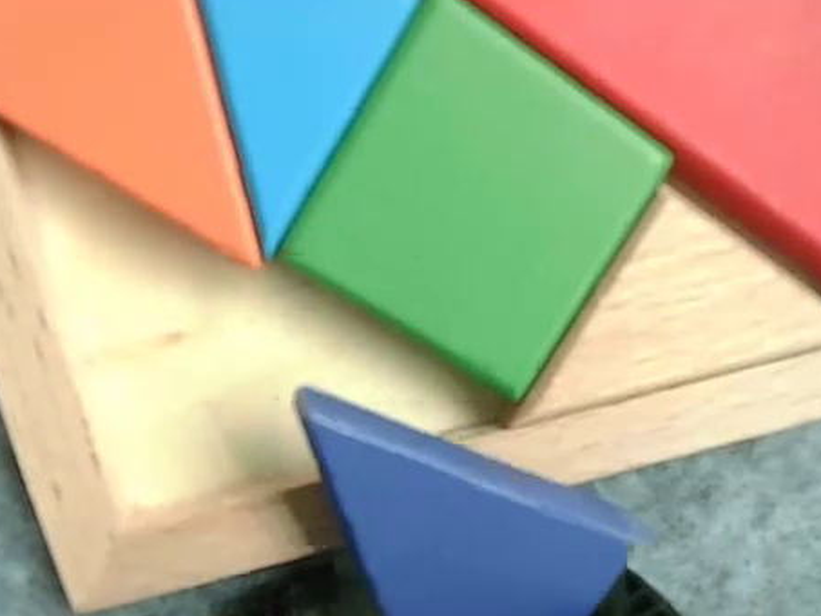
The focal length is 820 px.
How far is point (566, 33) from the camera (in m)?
0.093
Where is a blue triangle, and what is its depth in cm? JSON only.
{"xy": [488, 560], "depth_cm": 9.8}
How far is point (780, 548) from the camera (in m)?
0.121
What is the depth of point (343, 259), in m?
0.096
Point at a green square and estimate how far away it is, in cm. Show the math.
Location: (484, 189)
Edges: (400, 324), (555, 71)
Size in pixels = sqrt((555 - 400)^2 + (324 - 71)^2) = 297 px
Actual size: about 3.4 cm
Distance from the camera = focal length * actual size / size in pixels = 820 * 3.4 / 297 = 9.4 cm
